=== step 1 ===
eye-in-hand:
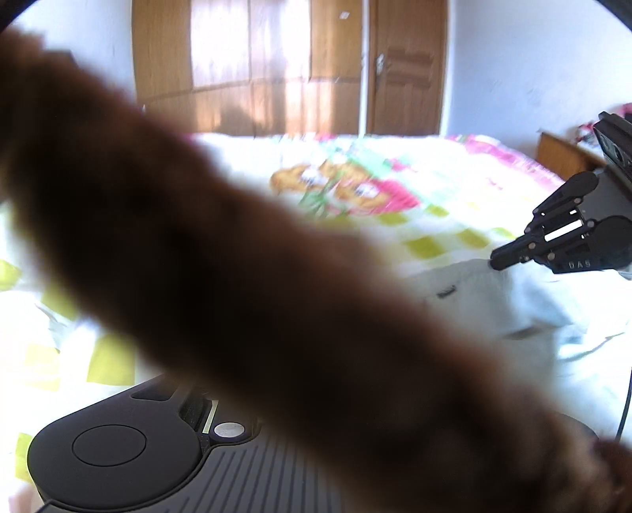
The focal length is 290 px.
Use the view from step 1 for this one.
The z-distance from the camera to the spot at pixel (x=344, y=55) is 1.77 meters.
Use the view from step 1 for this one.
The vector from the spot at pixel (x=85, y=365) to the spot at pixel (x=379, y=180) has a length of 0.69 meters.
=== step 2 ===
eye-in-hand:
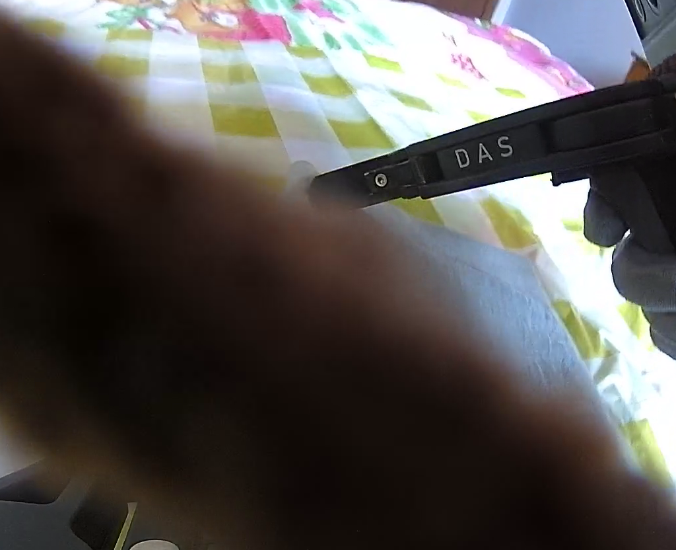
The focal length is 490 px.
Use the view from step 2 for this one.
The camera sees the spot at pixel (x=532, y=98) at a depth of 0.74 meters.
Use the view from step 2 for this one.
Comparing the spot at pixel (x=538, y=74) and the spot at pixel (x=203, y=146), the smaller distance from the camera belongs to the spot at pixel (x=203, y=146).
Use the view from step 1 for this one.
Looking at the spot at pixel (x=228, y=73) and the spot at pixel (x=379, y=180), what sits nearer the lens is the spot at pixel (x=379, y=180).
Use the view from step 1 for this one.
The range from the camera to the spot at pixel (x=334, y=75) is 1.86 meters.
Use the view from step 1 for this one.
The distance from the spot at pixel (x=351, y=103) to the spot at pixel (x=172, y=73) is 1.38 meters.
